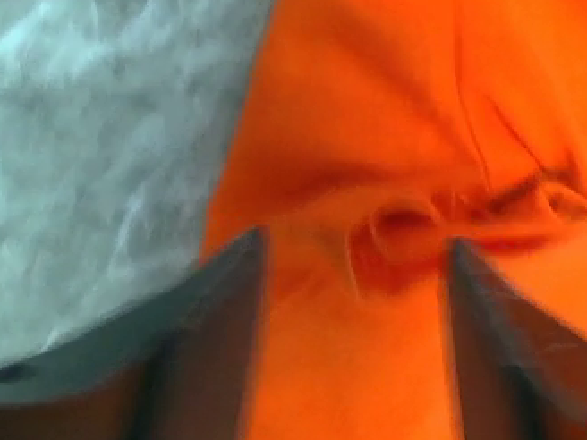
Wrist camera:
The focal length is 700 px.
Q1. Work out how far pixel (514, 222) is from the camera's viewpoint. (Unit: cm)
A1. roughly 23.2 cm

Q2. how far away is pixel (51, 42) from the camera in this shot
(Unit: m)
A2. roughly 0.186 m

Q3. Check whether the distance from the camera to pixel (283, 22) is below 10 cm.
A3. no

